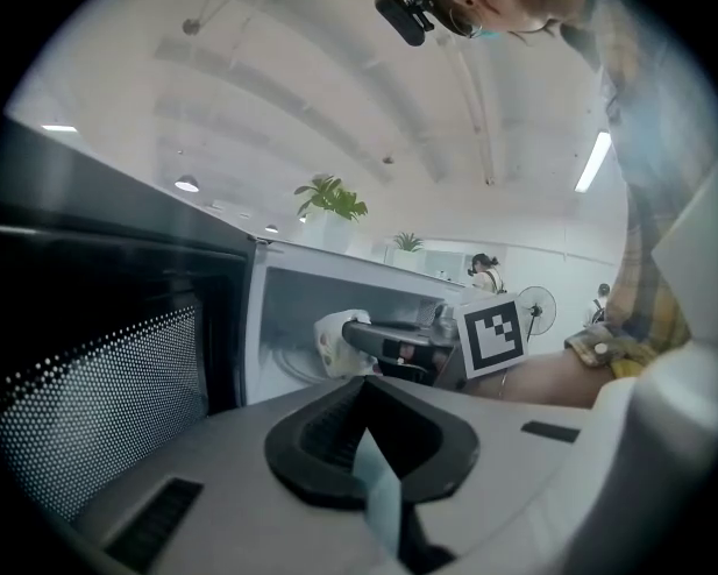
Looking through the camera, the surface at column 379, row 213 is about 4.47 m away.
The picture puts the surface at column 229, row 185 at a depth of 3.77 m.
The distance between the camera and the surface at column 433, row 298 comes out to 0.29 m.
